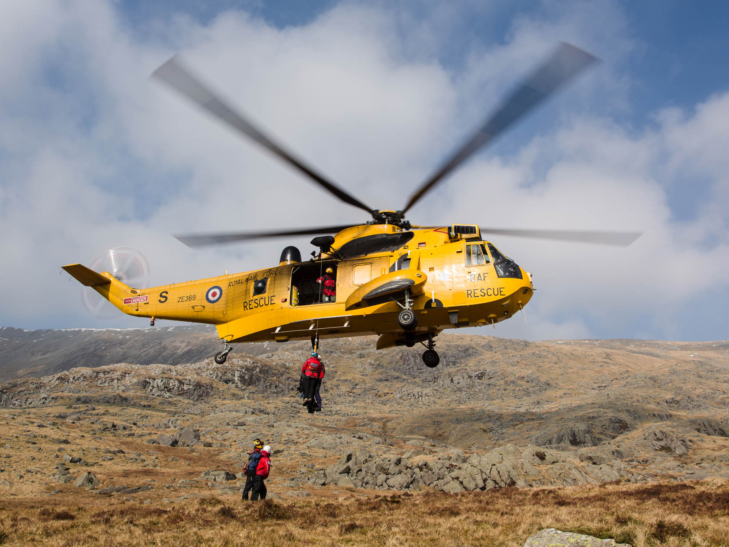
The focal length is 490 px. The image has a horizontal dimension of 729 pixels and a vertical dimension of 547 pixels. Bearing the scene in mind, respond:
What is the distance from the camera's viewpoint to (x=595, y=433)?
4356 cm

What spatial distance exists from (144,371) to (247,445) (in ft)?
124

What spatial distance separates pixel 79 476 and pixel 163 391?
41.3 meters

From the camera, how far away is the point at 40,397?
54.2 m

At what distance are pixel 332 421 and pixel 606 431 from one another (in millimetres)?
29148

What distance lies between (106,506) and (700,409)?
218 feet

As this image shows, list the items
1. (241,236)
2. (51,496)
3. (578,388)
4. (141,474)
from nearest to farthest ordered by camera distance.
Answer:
(241,236)
(51,496)
(141,474)
(578,388)

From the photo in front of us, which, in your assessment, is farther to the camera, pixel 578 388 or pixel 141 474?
pixel 578 388

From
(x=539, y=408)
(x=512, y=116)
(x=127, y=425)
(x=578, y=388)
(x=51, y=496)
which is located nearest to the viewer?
(x=512, y=116)

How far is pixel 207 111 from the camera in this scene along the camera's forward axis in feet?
34.4

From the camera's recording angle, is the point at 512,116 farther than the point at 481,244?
No

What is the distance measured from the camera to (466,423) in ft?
171

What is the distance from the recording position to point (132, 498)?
20303 mm

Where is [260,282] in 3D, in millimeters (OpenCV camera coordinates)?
(-3553, 326, 16584)

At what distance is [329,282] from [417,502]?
31.5 feet

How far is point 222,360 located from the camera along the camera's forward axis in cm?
1606

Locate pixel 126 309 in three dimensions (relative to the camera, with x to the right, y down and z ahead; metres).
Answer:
(-9.55, 1.45, 19.45)

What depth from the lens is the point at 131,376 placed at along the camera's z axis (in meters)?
65.3

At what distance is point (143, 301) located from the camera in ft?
62.4

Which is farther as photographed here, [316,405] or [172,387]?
[172,387]

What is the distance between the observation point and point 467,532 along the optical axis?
40.2 ft

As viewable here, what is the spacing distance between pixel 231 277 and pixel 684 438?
134 feet

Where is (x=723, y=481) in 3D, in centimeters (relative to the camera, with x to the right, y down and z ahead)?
(1483, 859, 2019)
